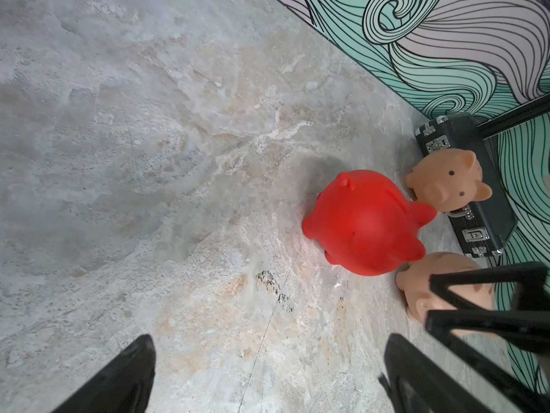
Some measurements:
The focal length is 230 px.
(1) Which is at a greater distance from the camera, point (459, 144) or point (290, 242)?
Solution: Point (459, 144)
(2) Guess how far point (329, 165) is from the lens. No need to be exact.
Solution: Approx. 0.36 metres
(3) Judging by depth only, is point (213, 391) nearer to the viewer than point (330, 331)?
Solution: Yes
